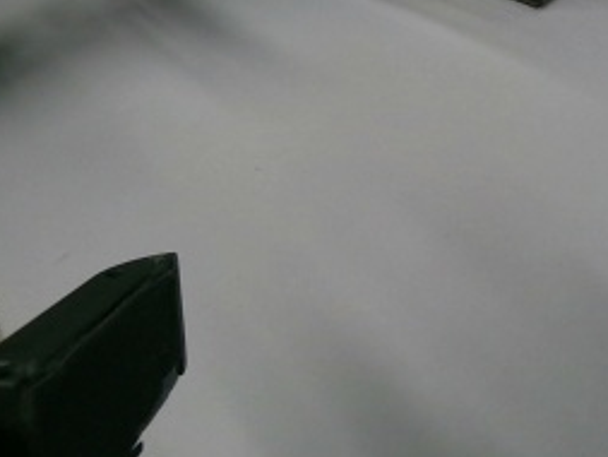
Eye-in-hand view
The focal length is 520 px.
Checking pixel 236,335 against pixel 51,102, the farther from the camera turns out to be pixel 51,102.
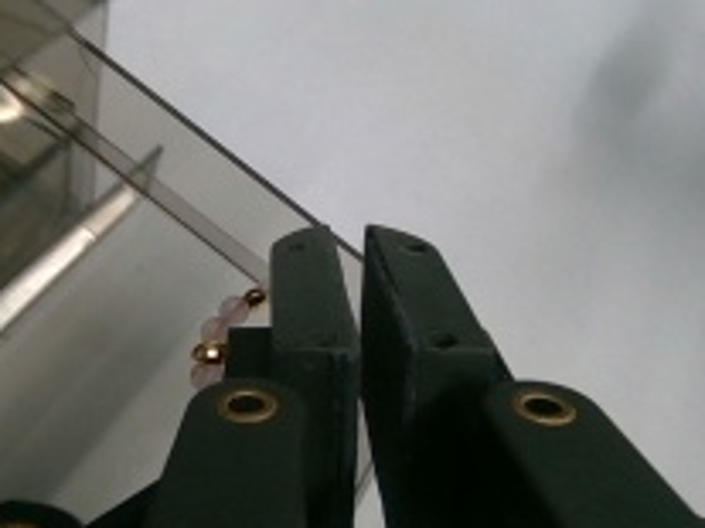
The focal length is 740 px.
Checking pixel 556,291 against pixel 533,103, the farther from the camera turns out to be pixel 533,103.
